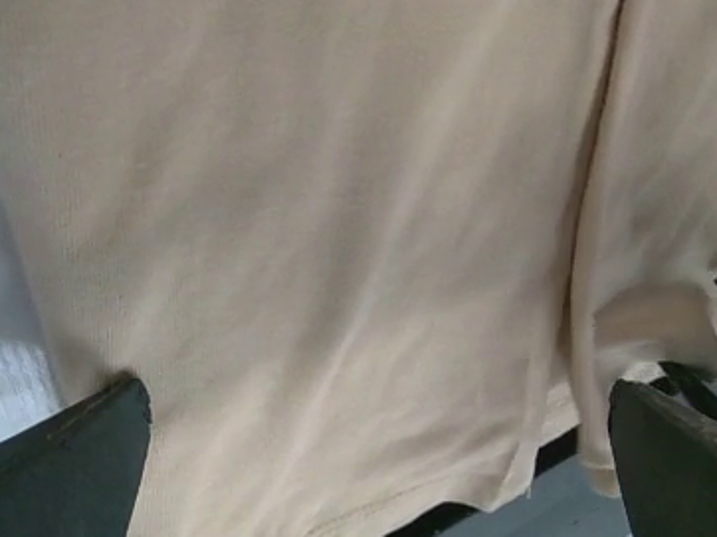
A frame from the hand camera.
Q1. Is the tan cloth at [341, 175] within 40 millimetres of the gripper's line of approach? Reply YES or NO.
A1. YES

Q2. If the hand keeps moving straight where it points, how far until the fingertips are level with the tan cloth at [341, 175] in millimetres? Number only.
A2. 43

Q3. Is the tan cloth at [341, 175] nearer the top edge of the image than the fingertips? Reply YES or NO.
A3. YES

